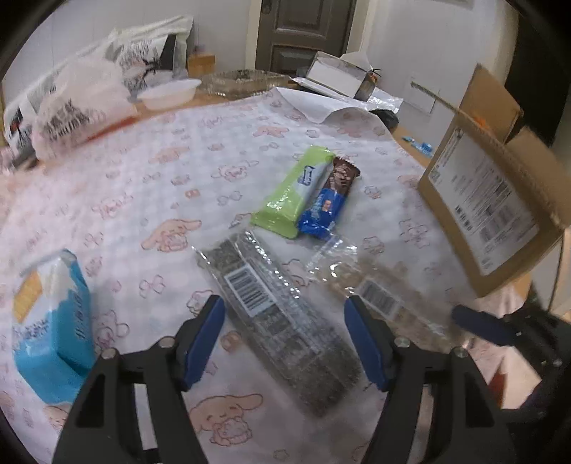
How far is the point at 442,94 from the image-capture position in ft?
3.126

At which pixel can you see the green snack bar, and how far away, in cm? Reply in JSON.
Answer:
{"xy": [294, 193], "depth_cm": 17.6}

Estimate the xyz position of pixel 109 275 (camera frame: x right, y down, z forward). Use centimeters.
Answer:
(-13.0, 2.5, 12.2)

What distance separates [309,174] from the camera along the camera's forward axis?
0.639 ft

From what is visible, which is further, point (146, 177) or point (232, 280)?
point (146, 177)

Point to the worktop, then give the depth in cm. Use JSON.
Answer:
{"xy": [150, 186], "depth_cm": 18.3}

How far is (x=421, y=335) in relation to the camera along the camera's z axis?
0.121 metres

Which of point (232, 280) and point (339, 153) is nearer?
point (232, 280)

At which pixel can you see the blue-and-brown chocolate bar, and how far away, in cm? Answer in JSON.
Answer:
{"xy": [328, 200], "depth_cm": 17.4}

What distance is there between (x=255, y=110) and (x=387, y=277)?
0.322m

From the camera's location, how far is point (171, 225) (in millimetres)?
156

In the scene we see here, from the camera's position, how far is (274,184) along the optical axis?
0.196m

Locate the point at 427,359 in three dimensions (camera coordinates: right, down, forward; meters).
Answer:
(0.054, 0.045, 0.061)

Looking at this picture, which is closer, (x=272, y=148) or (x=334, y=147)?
(x=272, y=148)

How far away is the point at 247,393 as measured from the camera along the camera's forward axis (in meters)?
0.095

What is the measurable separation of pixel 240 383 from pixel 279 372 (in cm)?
2.2

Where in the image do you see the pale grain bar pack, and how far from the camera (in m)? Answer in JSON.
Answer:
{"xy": [389, 303], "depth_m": 0.135}

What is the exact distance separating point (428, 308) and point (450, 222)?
105 mm

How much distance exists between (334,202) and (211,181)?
115 mm

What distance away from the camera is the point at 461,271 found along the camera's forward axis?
0.527ft

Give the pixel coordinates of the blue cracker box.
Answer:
(54, 336)

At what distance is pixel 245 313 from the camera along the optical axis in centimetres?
12.3

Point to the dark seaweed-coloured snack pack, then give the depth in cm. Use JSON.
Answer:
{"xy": [282, 321], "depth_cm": 12.3}
